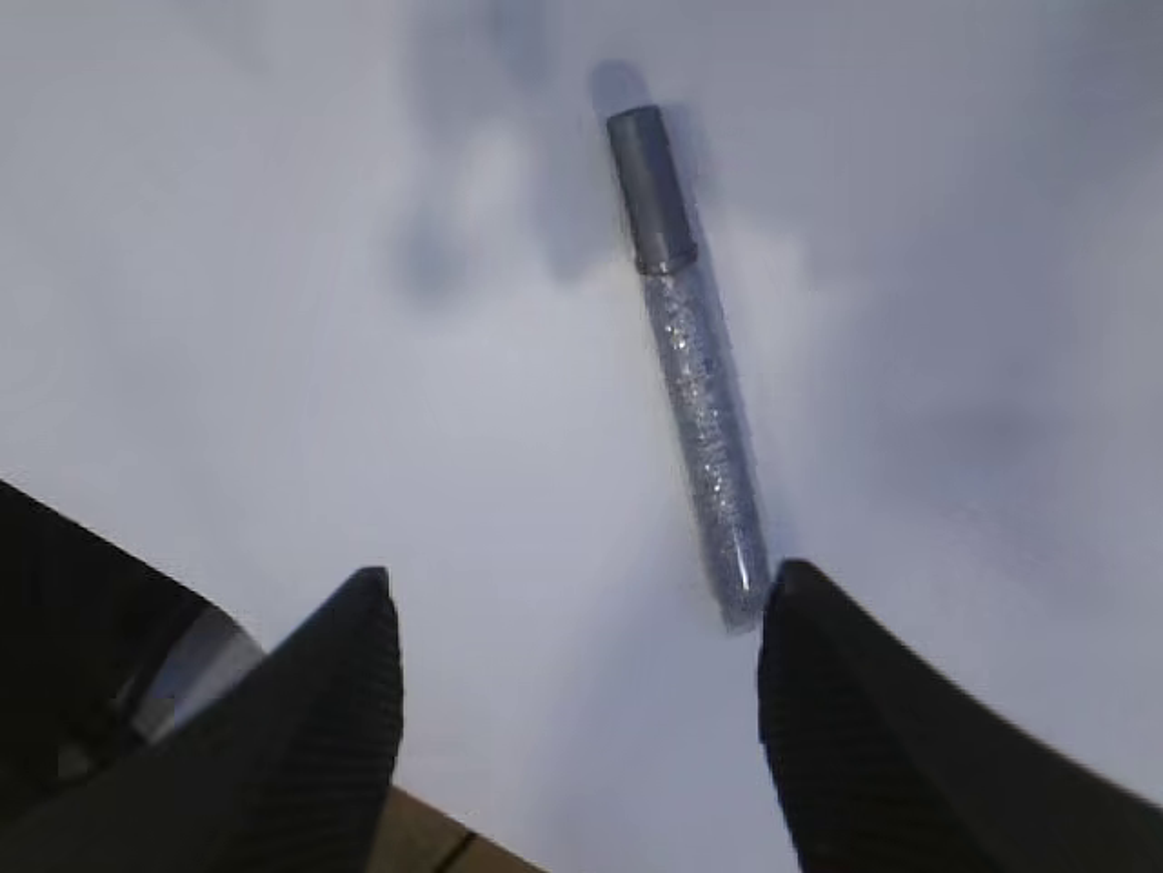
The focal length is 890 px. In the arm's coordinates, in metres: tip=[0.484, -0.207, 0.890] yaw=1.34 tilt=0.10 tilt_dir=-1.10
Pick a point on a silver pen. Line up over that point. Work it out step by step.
Silver pen: at (691, 348)
Where the gripper would land: (600, 316)
Offset right in the picture ≈ 0.020 m
Offset up in the picture ≈ -0.002 m
Picture right, in the arm's axes = (cos(yaw), sin(yaw)) = (cos(1.34), sin(1.34)) = (0.229, 0.973)
Picture up, in the arm's axes = (-sin(yaw), cos(yaw)) = (-0.973, 0.229)
Move = offset right × picture right + offset up × picture up = 0.020 × (0.229, 0.973) + (-0.002) × (-0.973, 0.229) = (0.007, 0.019) m
New position = tip + move = (0.484, -0.207) + (0.007, 0.019) = (0.491, -0.188) m
Length of the move = √(0.007² + 0.019²) = 0.02025 m
Lined up to begin with (within 0.02 m)? 0.02025 ≥ 0.02, so no
